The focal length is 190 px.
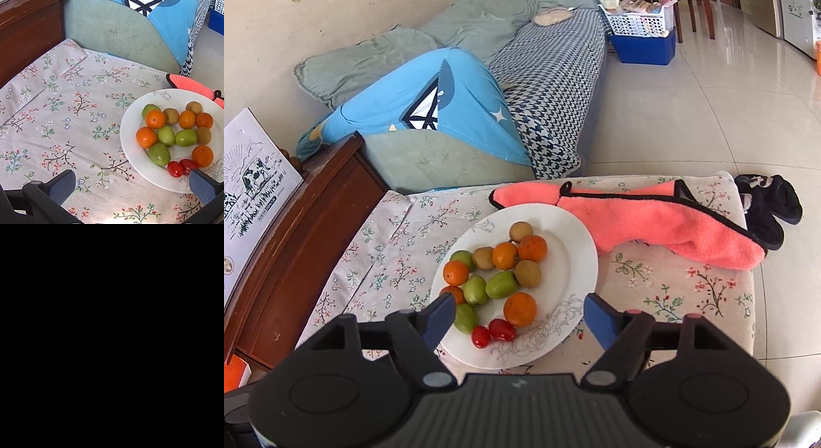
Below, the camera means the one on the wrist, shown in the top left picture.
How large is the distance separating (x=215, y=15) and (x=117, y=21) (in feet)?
4.936

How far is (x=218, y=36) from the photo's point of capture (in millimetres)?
1440

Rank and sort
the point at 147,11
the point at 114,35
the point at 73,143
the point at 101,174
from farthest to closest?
the point at 114,35, the point at 147,11, the point at 73,143, the point at 101,174

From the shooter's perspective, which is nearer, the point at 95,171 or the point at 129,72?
the point at 95,171

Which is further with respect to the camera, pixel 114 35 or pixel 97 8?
pixel 114 35

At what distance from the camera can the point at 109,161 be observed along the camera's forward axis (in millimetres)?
276

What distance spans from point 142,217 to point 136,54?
1.189 feet

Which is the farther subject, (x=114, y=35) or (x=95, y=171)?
(x=114, y=35)

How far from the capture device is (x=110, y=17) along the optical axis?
16.40 inches

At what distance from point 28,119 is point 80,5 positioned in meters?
0.297

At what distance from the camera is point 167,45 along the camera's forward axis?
0.402 metres

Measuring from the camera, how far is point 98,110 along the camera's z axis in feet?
1.142

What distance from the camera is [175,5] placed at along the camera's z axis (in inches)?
13.17

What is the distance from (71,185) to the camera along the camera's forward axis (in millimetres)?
127

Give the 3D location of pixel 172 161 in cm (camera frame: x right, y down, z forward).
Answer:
(8.4, 6.8, 25.3)

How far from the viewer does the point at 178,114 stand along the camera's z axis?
30.5cm

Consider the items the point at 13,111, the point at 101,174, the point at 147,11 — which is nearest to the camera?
the point at 101,174

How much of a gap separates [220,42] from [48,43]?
56.93 inches

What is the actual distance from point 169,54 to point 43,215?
0.418 m

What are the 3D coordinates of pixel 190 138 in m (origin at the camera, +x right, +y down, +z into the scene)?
(0.118, 0.039, 0.274)

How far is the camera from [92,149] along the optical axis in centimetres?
29.0

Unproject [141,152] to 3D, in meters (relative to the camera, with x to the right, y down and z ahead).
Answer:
(0.043, 0.060, 0.279)

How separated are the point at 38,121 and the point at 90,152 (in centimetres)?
11.6
